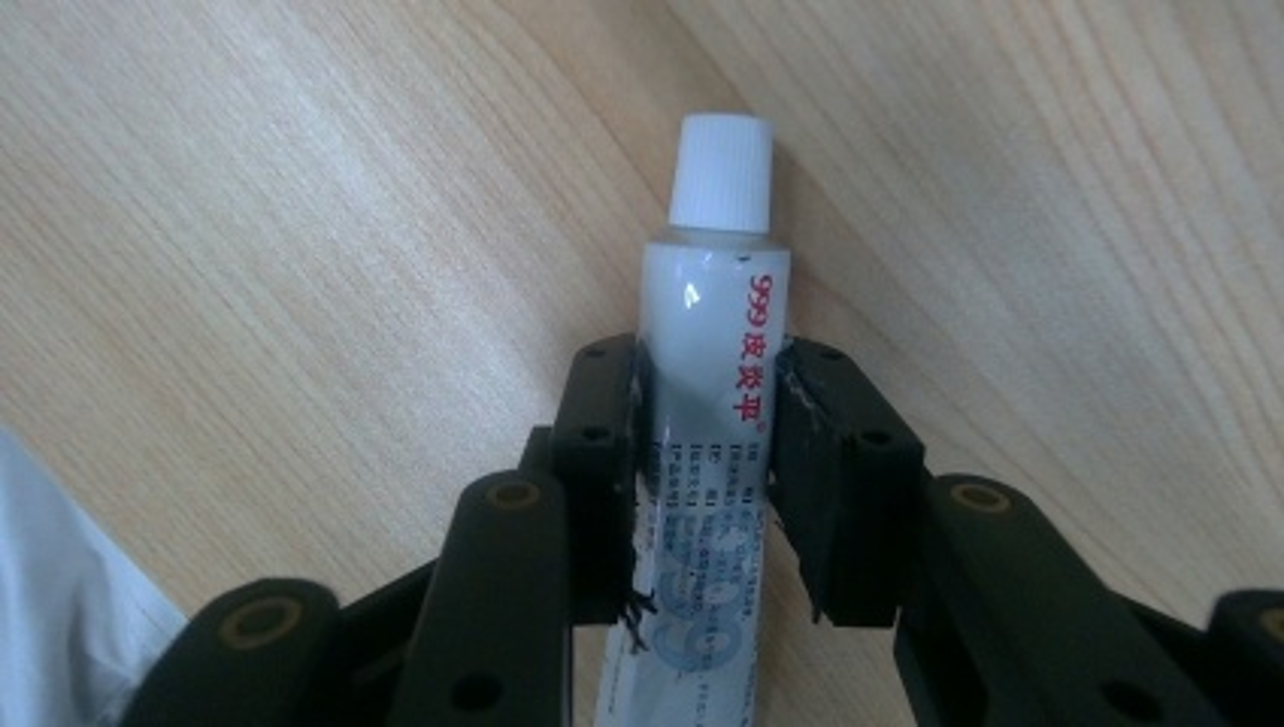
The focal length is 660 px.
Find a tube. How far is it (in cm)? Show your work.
Pixel: (716, 268)
Edge pixels: (648, 419), (769, 428)
Apparent size = sqrt((769 - 648)^2 + (428 - 419)^2) = 121 px
Real size: about 1.6 cm
Distance = focal length * real size / apparent size = 660 * 1.6 / 121 = 8.7 cm
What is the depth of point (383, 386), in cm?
11.5
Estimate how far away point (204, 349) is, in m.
0.113
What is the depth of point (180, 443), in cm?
11.6
